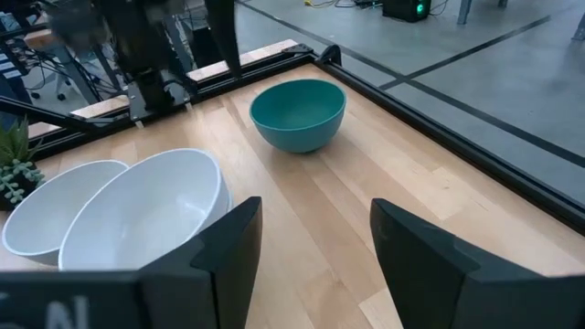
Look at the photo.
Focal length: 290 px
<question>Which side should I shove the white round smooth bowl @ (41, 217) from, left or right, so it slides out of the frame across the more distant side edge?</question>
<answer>Left</answer>
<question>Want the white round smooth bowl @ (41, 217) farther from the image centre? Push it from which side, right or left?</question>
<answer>Right</answer>
